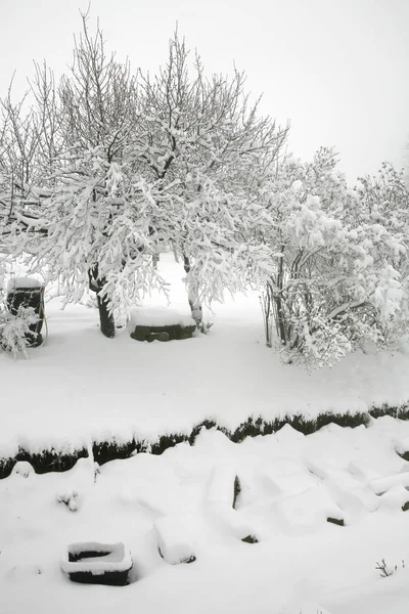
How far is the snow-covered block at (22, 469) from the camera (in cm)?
465.2
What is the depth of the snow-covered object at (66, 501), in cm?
442.6
